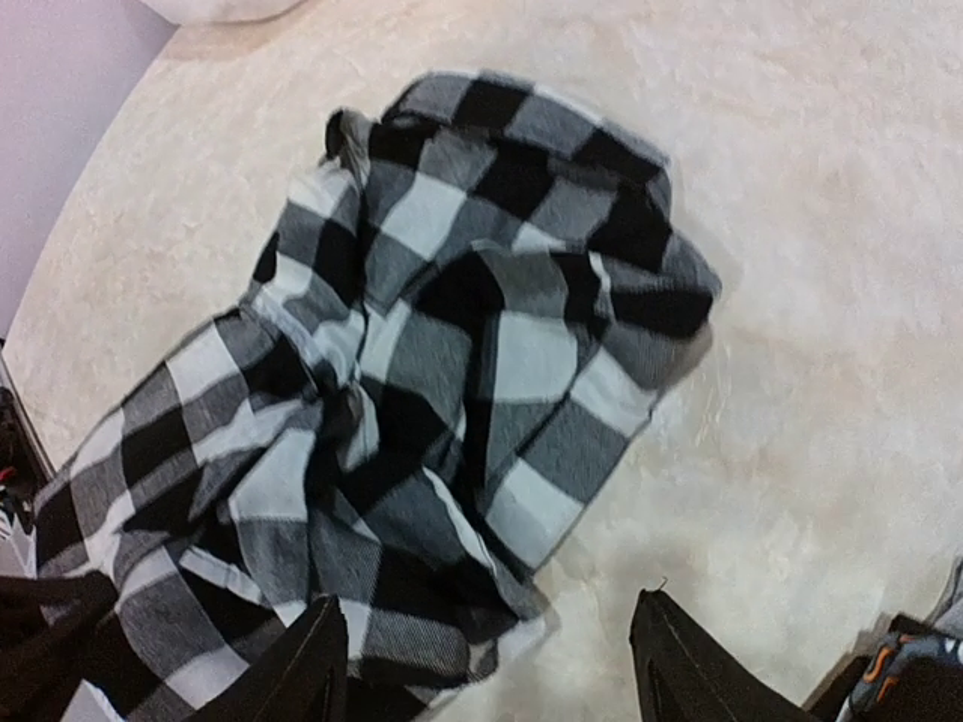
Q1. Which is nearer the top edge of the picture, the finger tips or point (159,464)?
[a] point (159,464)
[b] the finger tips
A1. a

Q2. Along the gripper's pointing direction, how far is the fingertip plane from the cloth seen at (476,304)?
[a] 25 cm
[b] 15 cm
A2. b

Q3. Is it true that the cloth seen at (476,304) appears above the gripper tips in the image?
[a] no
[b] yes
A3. b

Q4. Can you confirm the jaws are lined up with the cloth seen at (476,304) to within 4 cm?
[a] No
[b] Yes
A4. b

